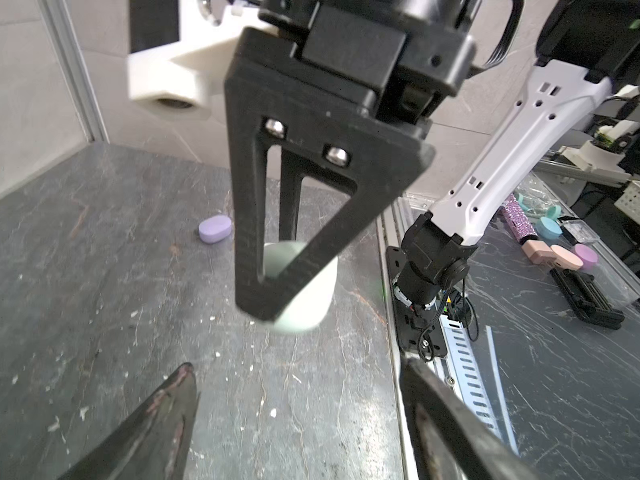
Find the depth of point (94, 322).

About 13.4 in from the camera.

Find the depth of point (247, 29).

About 2.9 in from the camera.

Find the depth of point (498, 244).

About 25.0 in from the camera.

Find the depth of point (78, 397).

About 11.3 in from the camera.

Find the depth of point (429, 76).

About 2.9 in from the camera.

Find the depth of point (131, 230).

About 18.0 in from the camera.

